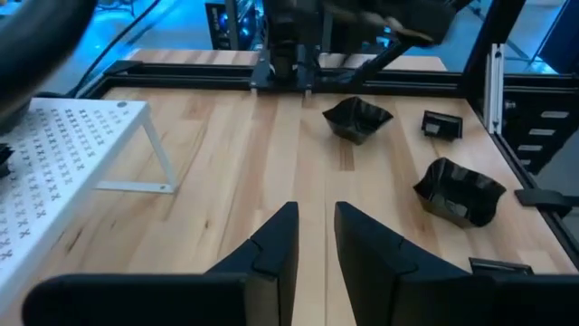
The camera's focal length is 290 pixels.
Input: camera to the surface at (x=540, y=29) distance pls
Answer in centimetres.
Output: approximately 270.3 centimeters
Input: camera to the surface at (x=178, y=17) distance pls
Answer in centimetres.
Output: approximately 339.8 centimeters
Input: camera to the surface at (x=23, y=226) distance pls
Answer in centimetres.
Output: approximately 20.1 centimeters
Input: camera to the surface at (x=23, y=171) distance pls
Answer in centimetres.
Output: approximately 24.0 centimeters
Input: camera to the surface at (x=287, y=290) distance pls
Answer in centimetres.
Output: approximately 7.0 centimeters
Input: camera to the surface at (x=476, y=183) distance pls
Answer in centimetres.
Output: approximately 37.6 centimeters
